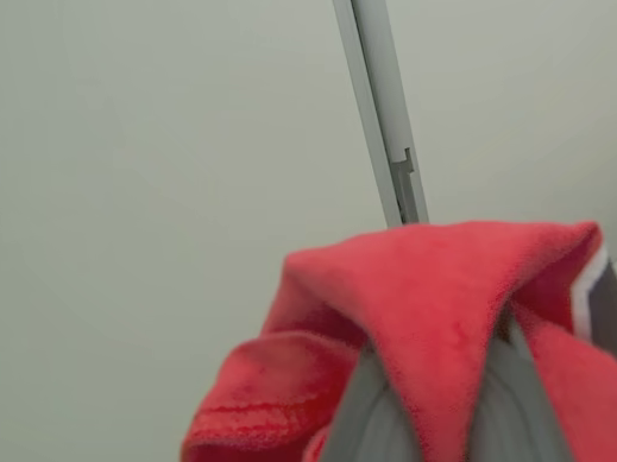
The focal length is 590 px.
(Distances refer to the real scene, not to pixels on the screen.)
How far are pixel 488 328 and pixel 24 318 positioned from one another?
55.9 centimetres

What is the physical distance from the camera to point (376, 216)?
2.463 feet

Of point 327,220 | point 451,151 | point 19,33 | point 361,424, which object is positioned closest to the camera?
point 361,424

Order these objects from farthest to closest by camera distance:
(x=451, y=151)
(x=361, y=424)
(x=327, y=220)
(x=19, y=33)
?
(x=451, y=151)
(x=327, y=220)
(x=19, y=33)
(x=361, y=424)

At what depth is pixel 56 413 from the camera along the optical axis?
1.931 feet

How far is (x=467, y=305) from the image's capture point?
0.08m

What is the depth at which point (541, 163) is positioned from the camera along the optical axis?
91.5 centimetres

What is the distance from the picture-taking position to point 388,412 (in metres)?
0.07

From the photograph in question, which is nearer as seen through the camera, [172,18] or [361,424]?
[361,424]

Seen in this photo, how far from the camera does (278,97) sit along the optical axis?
0.66 metres

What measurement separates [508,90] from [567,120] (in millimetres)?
171

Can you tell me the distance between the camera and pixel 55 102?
1.819 ft

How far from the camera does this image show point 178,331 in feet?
2.09

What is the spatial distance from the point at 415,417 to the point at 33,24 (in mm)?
559

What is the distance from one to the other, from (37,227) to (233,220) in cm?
17.6

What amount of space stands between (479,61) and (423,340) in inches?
32.13

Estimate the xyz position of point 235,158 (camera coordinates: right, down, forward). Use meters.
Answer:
(-0.072, -0.077, 0.645)

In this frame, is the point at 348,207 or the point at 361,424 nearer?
the point at 361,424

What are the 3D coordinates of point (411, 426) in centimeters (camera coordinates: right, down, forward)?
(1.2, 2.3, 6.7)

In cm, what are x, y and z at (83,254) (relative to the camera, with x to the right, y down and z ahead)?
(-19.5, 2.0, 58.3)

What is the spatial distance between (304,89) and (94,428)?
0.40m

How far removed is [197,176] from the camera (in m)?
0.63
